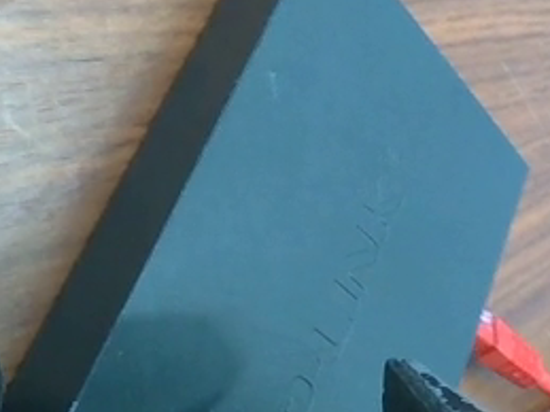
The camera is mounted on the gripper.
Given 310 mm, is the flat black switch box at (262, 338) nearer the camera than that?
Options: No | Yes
Yes
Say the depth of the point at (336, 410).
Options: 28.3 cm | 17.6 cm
17.6 cm
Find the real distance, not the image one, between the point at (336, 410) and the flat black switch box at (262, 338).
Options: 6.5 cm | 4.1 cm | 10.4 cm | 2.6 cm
2.6 cm
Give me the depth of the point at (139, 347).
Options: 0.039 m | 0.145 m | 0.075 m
0.145 m
